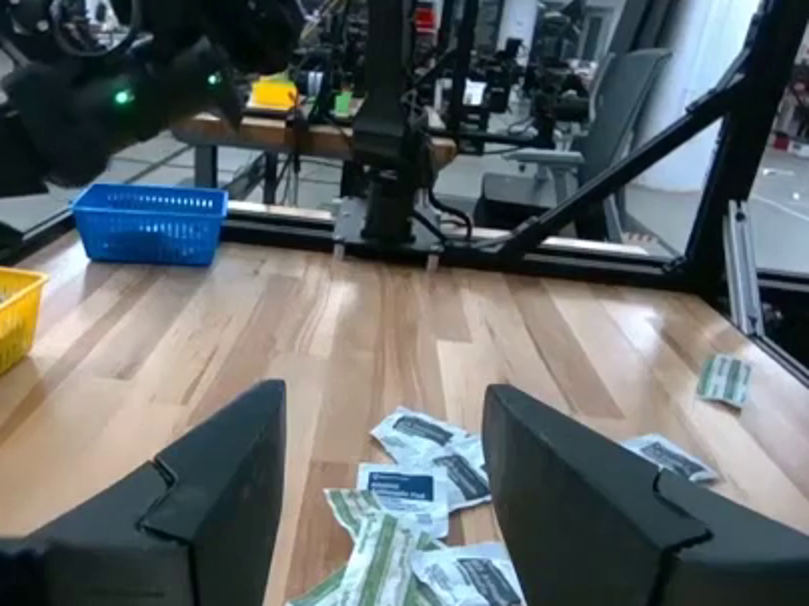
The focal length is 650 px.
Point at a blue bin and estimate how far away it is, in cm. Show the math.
Location: (147, 225)
Edges: (76, 220), (218, 227)
Size in pixels = sqrt((218 - 76)^2 + (227 - 220)^2) = 142 px
Actual size: about 14.0 cm
Depth = focal length * actual size / size in pixels = 650 * 14.0 / 142 = 64.1 cm
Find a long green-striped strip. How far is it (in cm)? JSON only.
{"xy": [379, 565], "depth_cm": 31.2}
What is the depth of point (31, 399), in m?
0.429
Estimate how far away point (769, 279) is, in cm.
73.9
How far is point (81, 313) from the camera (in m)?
0.558
